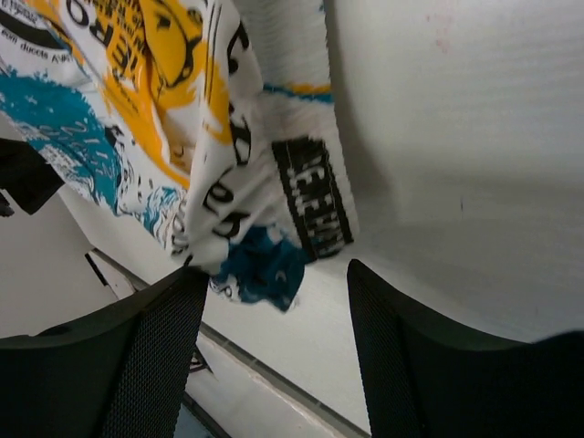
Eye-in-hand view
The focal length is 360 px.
> Give the depth of the shorts near x=245, y=211 relative to the camera. Reply in plain English.
Its depth is about 12.4 centimeters.
> I'd like the distance from the camera to the spot at x=90, y=375. Reply in plain English.
That's 6.3 centimeters.
> Answer this for the image: the spot at x=86, y=349 closer to the camera than the spot at x=490, y=122?
Yes.
> Could you check if the spot at x=461, y=61 is closer to the camera than 6.2 centimeters?
No.
> distance camera the spot at x=436, y=13
Reply in plain English.
The camera is 9.4 centimeters from the spot at x=436, y=13.
> Depth to the spot at x=422, y=346, please. Reply in plain English.
About 6.7 centimeters.
> Range to the spot at x=332, y=46? Reply in plain English.
Maybe 11.9 centimeters.
> How much is the distance from the shorts near x=245, y=211 to the spot at x=86, y=349? Reply in plain English.
That's roughly 7.1 centimeters.
